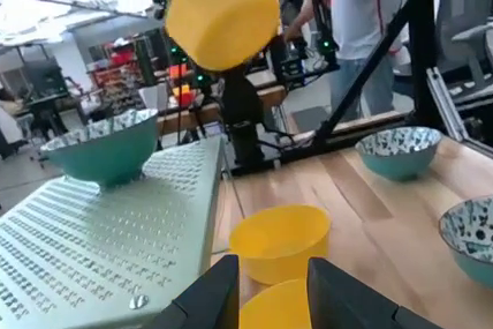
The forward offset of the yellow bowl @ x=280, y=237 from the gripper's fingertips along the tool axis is 36.0cm.
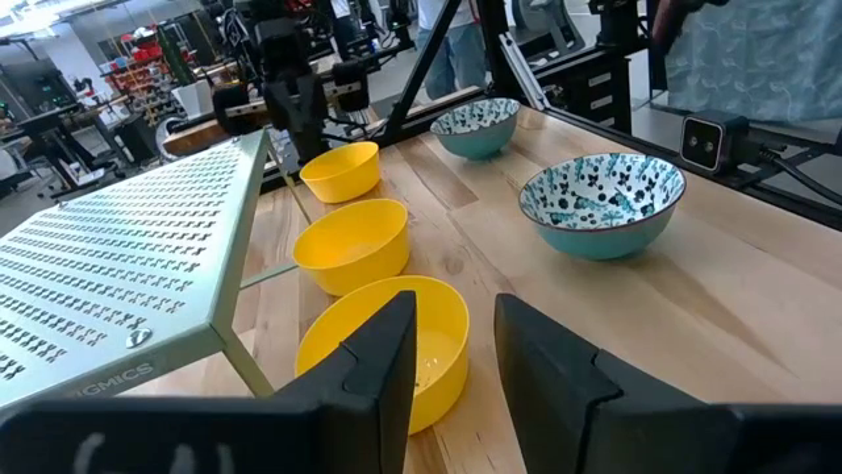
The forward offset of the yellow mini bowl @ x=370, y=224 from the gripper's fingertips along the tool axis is 36.1cm.
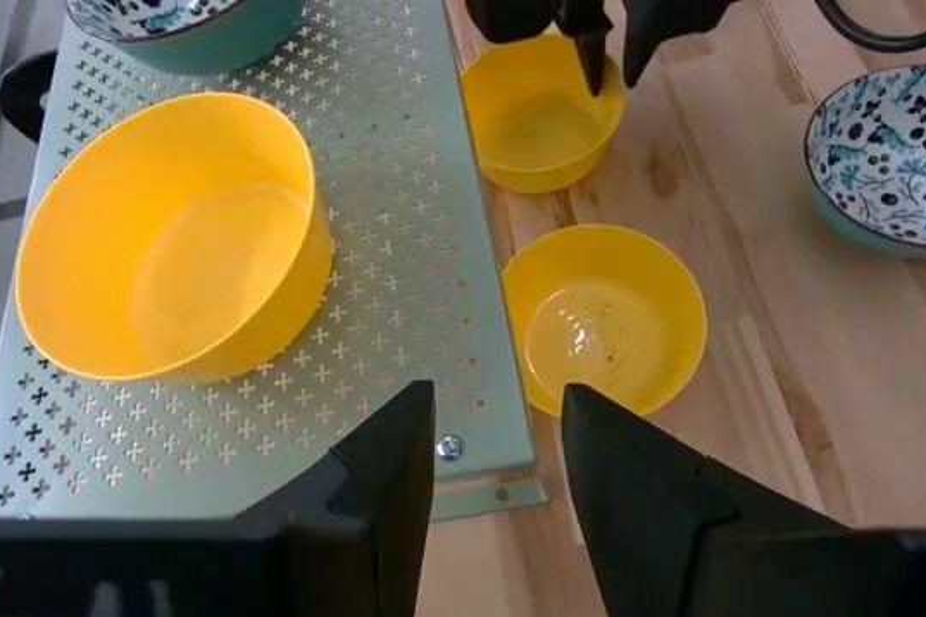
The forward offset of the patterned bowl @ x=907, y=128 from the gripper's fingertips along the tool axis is 27.4cm.
